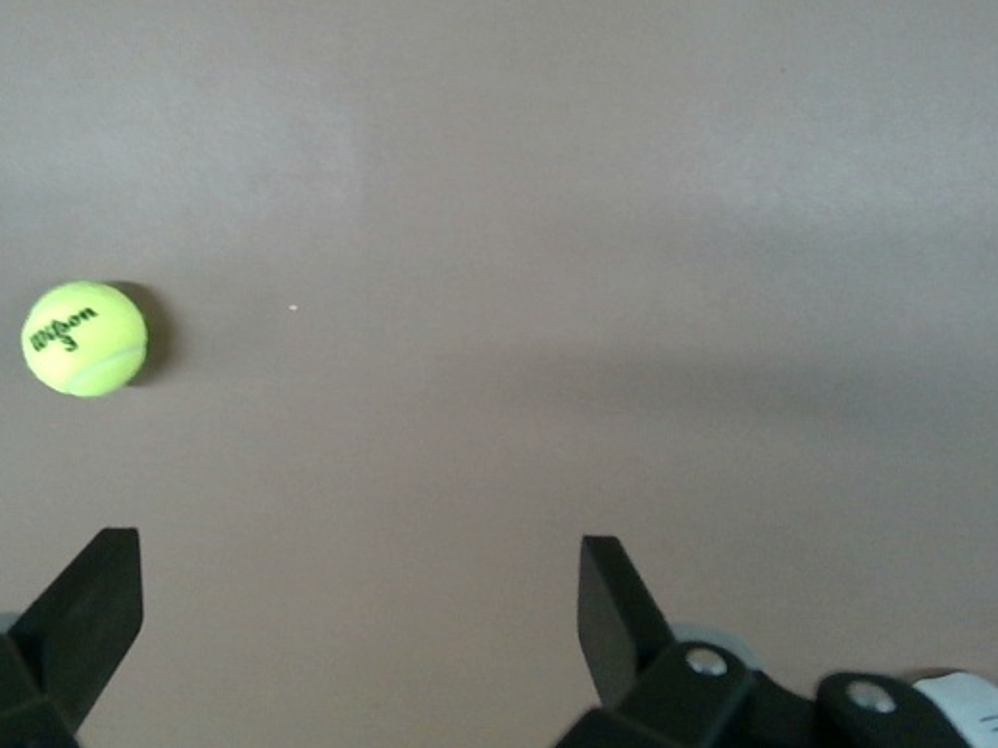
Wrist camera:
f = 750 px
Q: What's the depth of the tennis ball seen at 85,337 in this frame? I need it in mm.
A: 422 mm
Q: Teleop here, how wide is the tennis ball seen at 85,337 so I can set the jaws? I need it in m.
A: 0.070 m
